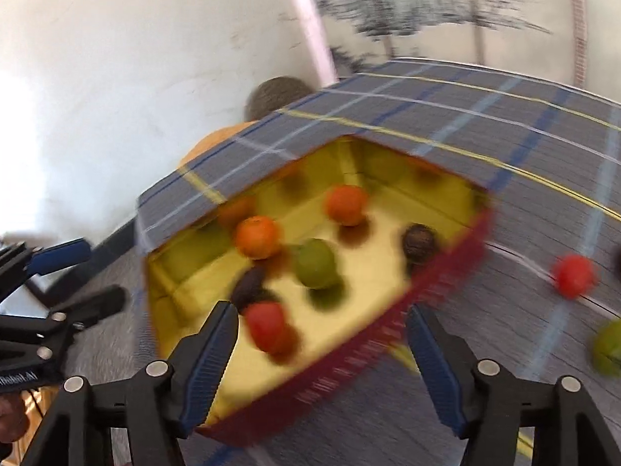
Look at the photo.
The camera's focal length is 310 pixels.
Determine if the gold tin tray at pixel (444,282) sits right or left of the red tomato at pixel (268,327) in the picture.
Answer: right
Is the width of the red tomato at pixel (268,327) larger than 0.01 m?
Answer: yep
